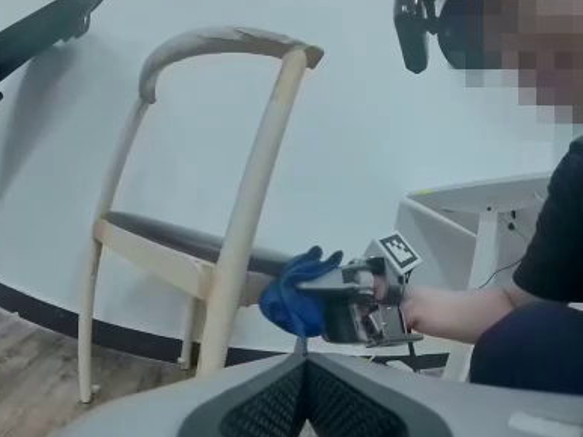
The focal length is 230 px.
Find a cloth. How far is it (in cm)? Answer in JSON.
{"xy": [296, 311], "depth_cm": 26.7}
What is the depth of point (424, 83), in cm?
93.6
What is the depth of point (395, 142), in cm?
86.8
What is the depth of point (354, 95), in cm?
79.9
